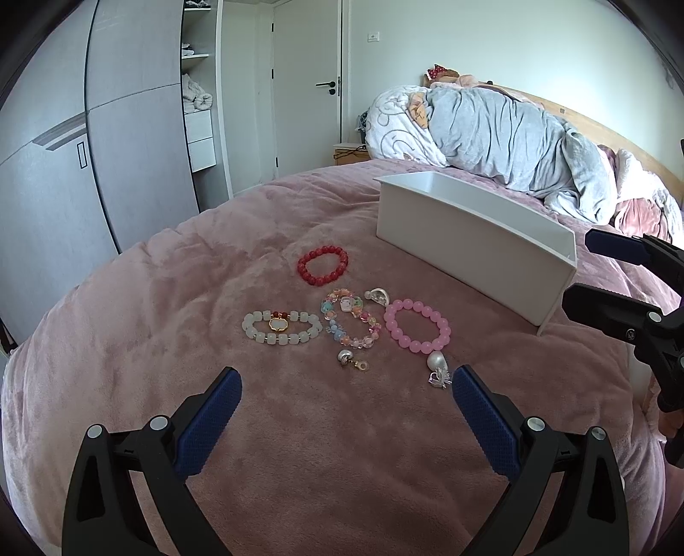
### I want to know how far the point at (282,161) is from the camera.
230.5 centimeters.

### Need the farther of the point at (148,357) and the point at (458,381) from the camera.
The point at (148,357).

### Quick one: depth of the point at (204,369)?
19.8 centimeters.

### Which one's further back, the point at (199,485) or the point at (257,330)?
The point at (257,330).

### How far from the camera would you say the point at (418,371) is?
22.4 centimeters.

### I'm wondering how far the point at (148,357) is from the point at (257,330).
12.1 centimeters.

